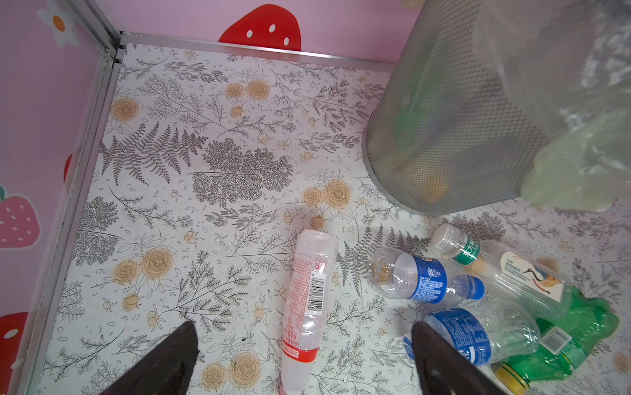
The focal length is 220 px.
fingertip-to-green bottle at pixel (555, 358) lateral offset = Right by 31.8 cm
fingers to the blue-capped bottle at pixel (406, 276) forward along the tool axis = 14.9 cm
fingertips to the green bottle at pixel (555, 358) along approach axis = 10.4 cm
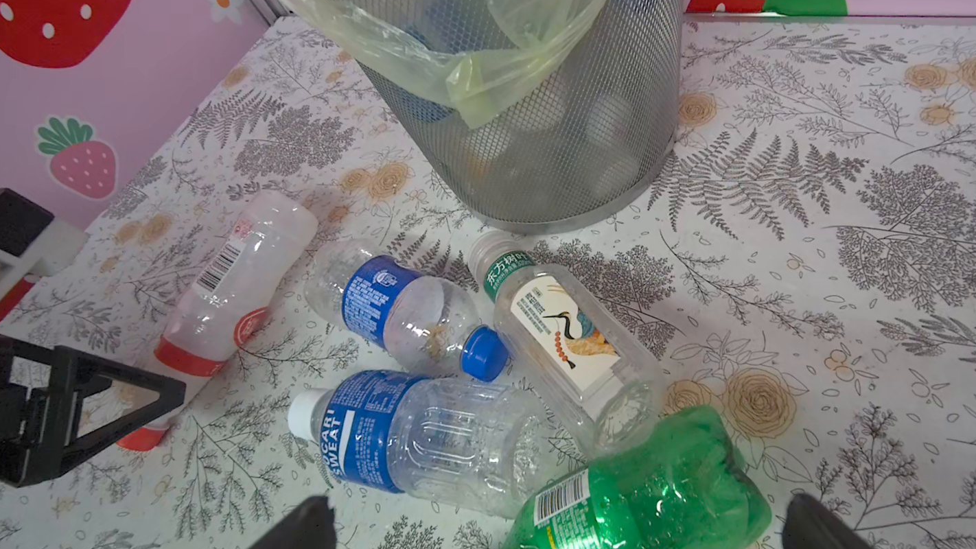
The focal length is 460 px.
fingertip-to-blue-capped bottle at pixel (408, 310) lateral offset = Left by 9.3 cm
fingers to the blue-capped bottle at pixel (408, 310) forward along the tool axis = 19.2 cm
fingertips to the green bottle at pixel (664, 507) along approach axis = 7.2 cm
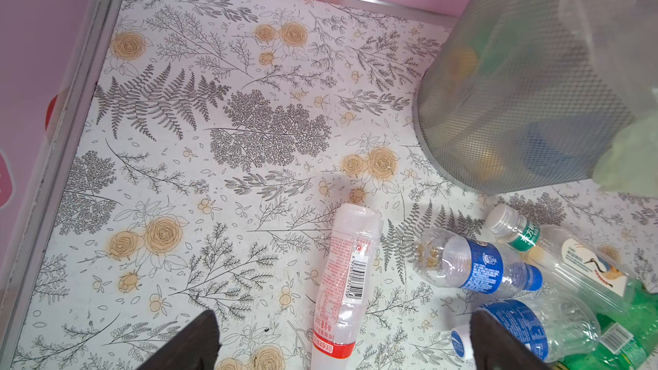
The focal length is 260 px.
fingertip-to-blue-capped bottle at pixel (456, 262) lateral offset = Right by 12.3 cm
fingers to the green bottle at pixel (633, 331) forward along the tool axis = 12.9 cm
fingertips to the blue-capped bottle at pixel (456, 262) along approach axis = 15.2 cm
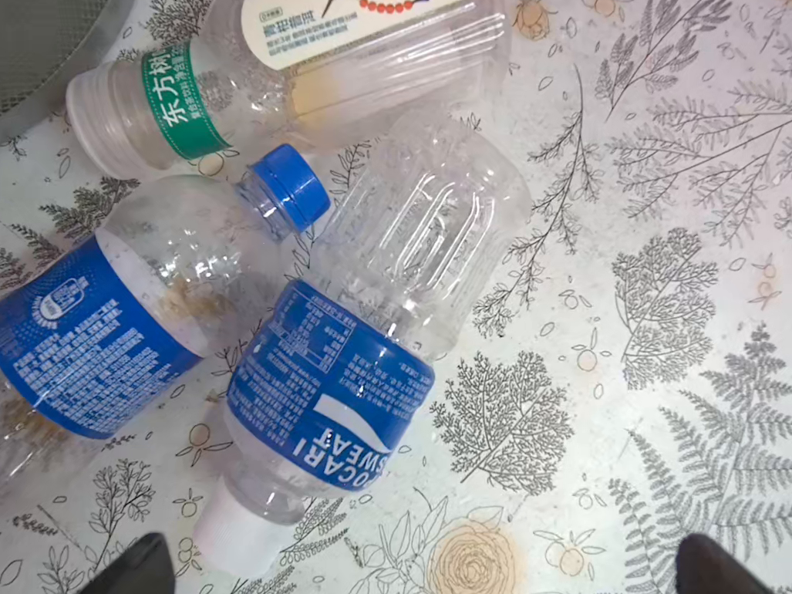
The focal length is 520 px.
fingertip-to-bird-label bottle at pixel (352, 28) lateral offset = Left by 2.5 cm
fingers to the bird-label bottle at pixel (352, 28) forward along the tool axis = 13.0 cm
